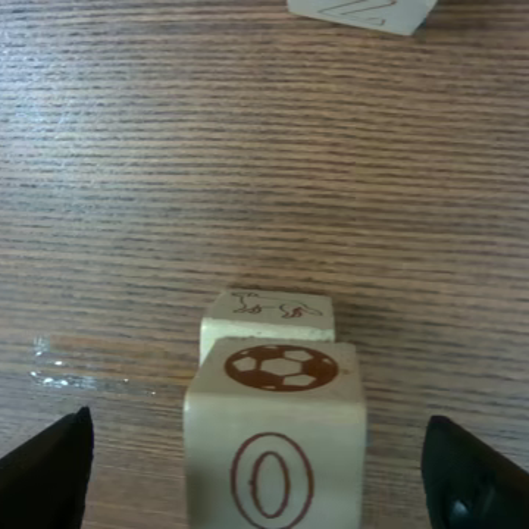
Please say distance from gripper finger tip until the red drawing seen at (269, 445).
13 mm
